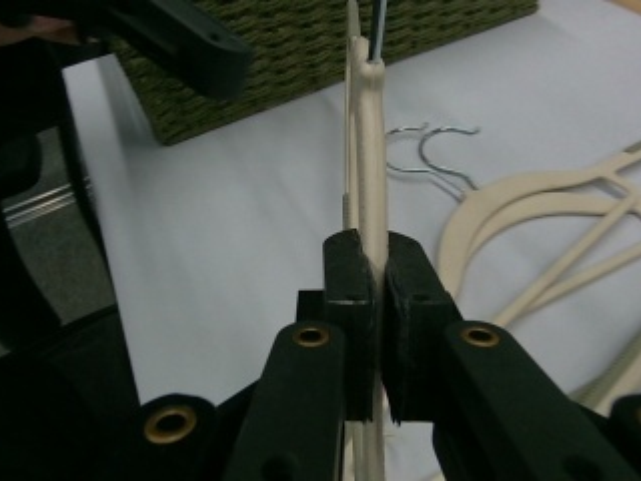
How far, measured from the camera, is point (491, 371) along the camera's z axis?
0.203ft

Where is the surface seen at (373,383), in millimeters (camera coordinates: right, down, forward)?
(10, 26, 80)

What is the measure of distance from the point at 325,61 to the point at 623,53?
9.91 inches

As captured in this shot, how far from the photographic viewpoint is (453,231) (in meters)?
0.261

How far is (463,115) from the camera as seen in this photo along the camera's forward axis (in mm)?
333

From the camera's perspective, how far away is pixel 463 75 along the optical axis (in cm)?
36.3

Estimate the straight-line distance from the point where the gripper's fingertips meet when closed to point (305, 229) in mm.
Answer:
170

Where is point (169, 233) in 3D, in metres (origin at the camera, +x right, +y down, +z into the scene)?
(-0.101, -0.005, 0.292)

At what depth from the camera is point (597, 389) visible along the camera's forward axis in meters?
0.196

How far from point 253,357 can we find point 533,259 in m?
0.167

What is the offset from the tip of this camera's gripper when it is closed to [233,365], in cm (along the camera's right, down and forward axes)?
(-5.7, 5.9, 11.7)

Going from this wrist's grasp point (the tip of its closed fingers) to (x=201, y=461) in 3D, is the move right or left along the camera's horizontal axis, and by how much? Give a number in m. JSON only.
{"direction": "left", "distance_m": 0.025}

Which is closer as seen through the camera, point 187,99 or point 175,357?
point 175,357

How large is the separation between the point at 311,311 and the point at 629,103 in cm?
34.9

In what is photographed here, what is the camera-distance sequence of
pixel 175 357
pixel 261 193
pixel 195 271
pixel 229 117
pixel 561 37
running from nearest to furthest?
pixel 175 357
pixel 195 271
pixel 261 193
pixel 229 117
pixel 561 37

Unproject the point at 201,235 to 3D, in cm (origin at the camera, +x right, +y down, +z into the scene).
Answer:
(-7.8, -0.3, 28.7)

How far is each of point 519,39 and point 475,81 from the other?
79 millimetres

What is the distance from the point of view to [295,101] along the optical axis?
36.7 cm

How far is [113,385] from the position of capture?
1.149 ft

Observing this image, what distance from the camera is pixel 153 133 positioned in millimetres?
361

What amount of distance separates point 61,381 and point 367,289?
356mm

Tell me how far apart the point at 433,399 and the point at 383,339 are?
0.015 meters

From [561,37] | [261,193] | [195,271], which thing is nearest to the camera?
[195,271]

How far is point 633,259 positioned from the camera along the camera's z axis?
0.239 meters

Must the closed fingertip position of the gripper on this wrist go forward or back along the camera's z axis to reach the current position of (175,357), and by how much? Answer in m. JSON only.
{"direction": "forward", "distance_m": 0.124}

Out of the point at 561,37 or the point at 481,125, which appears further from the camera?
the point at 561,37
